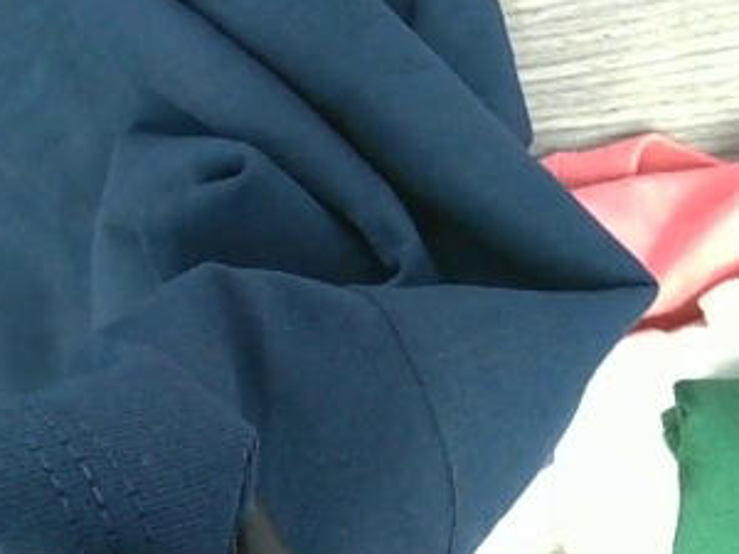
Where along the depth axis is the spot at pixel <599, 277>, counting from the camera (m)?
Roughly 0.240 m from the viewpoint.
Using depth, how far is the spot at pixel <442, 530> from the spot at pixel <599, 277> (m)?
The distance is about 0.082 m.
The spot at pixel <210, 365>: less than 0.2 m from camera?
yes
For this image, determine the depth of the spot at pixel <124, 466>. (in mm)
100 mm.
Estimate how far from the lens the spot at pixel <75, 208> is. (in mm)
297 mm, roughly.
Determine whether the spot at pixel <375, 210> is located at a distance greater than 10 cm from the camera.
yes
